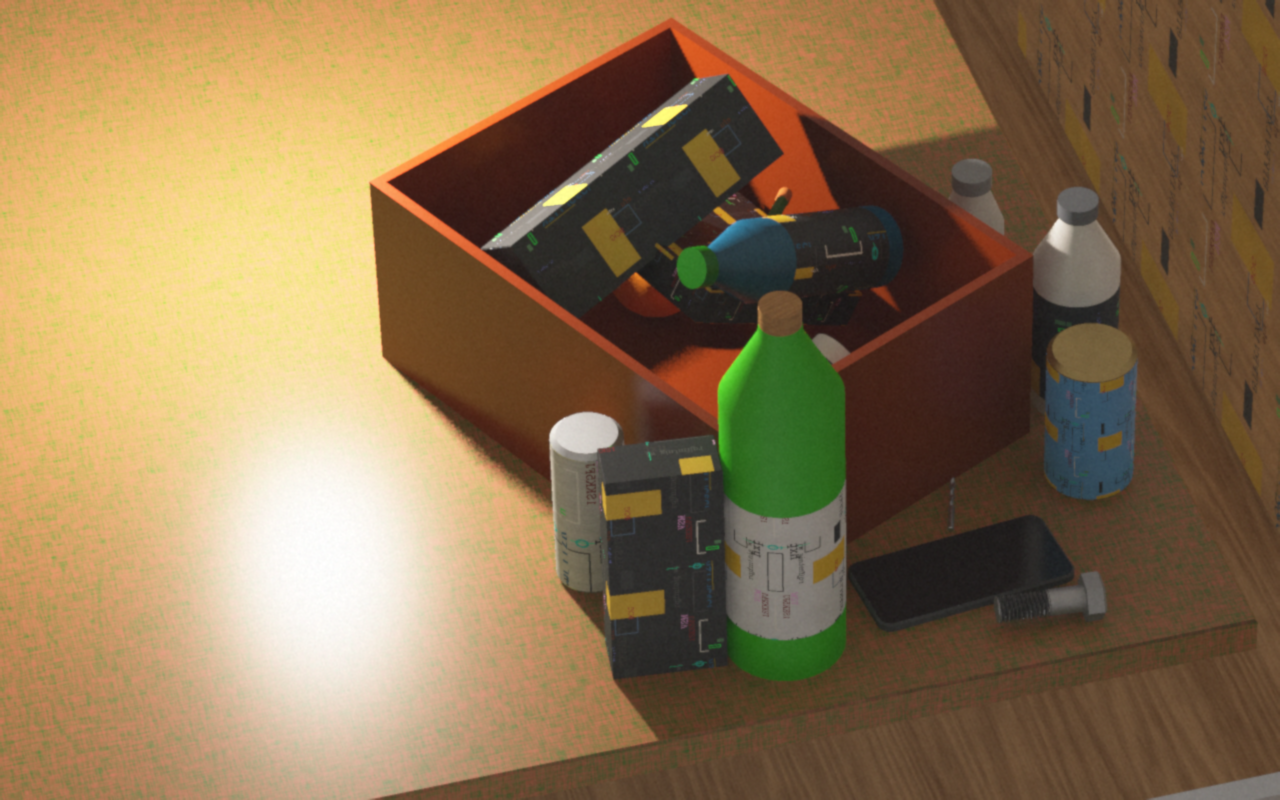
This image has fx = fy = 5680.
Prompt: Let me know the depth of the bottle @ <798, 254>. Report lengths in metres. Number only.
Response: 4.14

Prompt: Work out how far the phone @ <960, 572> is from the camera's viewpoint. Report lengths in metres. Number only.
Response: 4.12

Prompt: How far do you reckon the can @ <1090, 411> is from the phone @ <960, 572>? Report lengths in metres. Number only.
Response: 0.15

